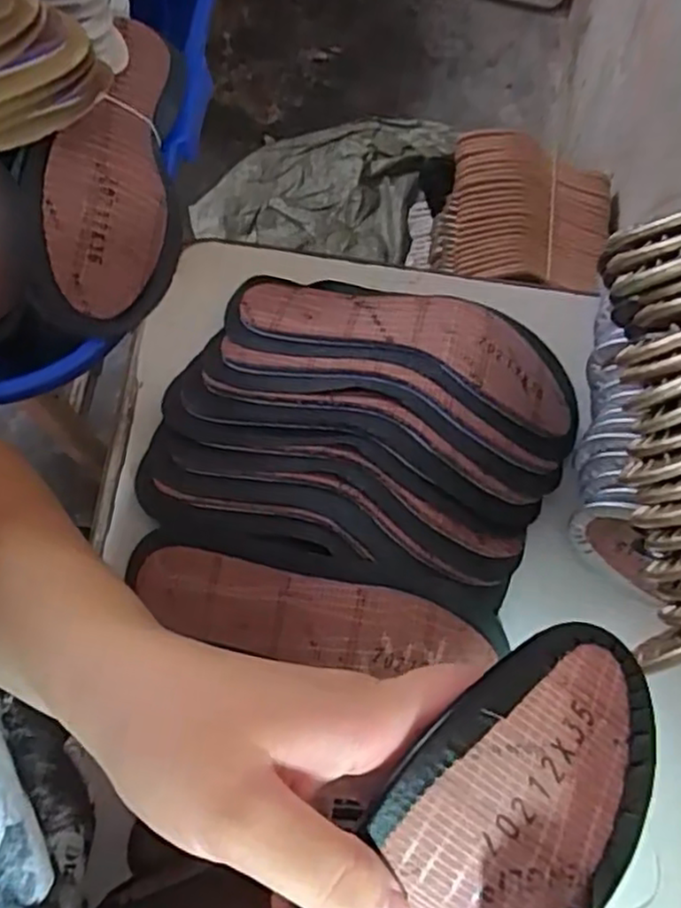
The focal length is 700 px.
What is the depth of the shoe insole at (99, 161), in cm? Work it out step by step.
Endpoints: (123, 24), (141, 321)
Physical size ≈ 19.9 cm
Size in the image = √((141 − 123)² + (321 − 24)²) = 298 px
Distance from the camera = focal length × physical size ÷ size in the image = 700 × 19.9 ÷ 298 = 46.7 cm
